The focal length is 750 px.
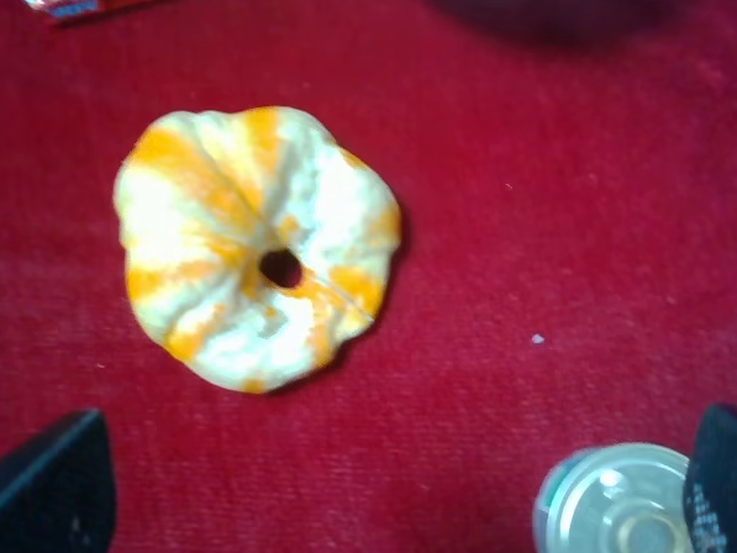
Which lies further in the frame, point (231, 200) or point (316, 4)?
point (316, 4)

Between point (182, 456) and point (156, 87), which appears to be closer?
point (182, 456)

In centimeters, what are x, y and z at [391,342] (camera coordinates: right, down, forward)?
(0.9, 2.7, 30.2)

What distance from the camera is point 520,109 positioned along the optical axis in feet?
1.050

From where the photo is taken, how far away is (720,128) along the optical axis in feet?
1.043

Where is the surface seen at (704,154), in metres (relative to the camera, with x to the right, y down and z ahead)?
(0.141, -0.051, 0.316)

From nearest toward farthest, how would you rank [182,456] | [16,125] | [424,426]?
[182,456]
[424,426]
[16,125]

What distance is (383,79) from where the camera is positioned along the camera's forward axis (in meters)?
0.323

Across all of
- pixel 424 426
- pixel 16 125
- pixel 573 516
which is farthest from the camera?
pixel 16 125

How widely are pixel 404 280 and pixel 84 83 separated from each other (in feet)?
0.523

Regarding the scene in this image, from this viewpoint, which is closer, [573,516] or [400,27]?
[573,516]

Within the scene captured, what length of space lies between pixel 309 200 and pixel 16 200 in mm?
126

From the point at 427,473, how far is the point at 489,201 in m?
0.113

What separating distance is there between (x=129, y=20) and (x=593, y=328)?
0.773 ft

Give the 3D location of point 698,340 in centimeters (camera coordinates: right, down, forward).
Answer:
(13.3, 2.6, 30.2)

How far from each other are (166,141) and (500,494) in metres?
0.183

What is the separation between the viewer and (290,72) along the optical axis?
32.3cm

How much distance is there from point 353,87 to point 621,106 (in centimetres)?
11.5

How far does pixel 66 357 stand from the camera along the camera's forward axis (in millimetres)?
301

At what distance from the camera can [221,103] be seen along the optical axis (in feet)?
1.051

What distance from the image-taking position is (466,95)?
1.054 ft

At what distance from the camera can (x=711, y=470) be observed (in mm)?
99

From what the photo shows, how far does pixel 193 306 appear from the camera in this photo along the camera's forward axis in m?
0.266
